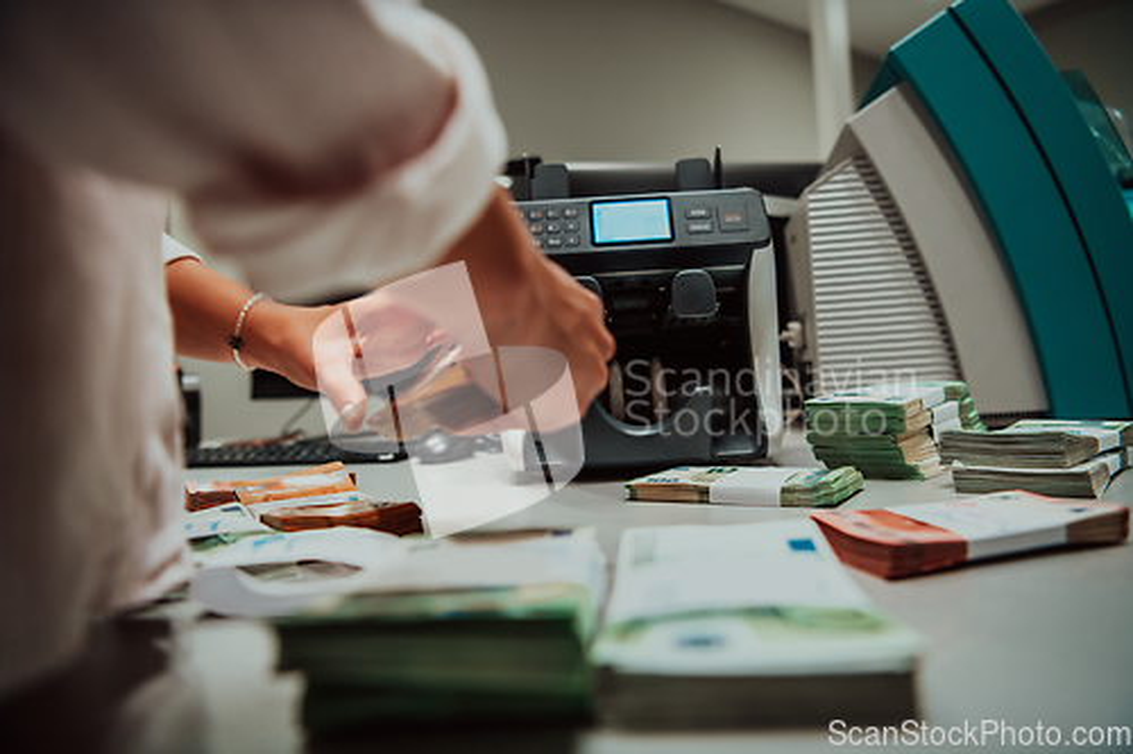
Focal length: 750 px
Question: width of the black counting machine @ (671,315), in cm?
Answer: 26.0 cm

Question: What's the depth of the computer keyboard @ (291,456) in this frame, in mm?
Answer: 890 mm

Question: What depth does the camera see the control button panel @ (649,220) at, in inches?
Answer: 24.8 in

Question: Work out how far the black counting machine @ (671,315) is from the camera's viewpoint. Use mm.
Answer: 666 mm

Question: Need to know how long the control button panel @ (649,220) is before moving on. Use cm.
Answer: 19.9 cm

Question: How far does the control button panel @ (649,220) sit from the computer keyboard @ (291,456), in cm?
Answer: 52.5 cm

